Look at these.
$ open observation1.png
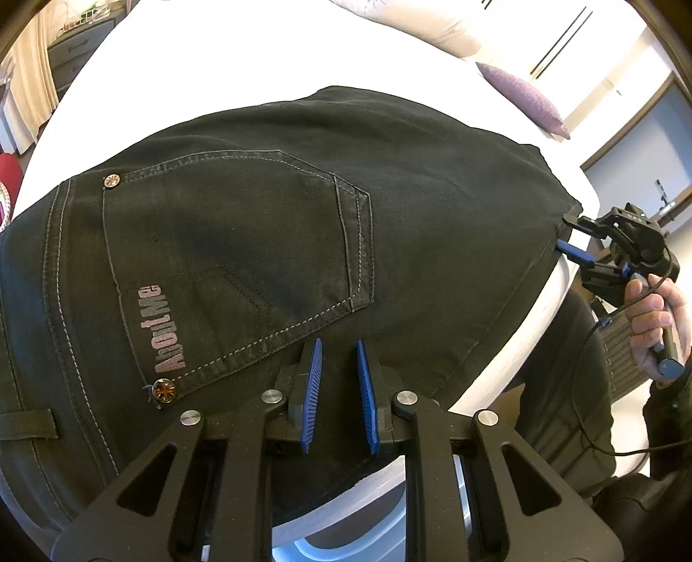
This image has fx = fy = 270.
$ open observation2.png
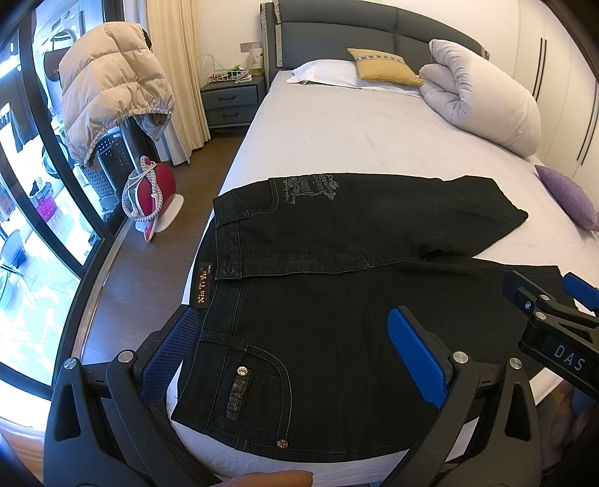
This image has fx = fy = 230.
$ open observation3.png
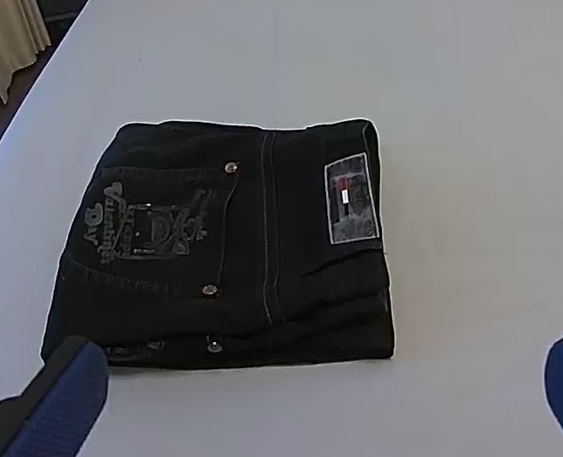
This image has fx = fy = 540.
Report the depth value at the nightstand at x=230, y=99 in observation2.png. about 140.8cm
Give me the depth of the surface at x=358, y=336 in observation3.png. about 35.5cm
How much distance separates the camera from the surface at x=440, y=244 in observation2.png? about 33.1cm
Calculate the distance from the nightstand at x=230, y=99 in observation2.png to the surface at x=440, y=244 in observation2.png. about 165.5cm
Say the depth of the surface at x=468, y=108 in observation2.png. about 69.2cm
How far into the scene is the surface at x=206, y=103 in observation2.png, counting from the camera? about 142.1cm
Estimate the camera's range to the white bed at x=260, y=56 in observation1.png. about 32.7cm
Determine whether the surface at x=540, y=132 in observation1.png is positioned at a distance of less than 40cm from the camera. no
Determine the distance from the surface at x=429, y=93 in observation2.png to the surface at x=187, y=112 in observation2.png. about 157.6cm
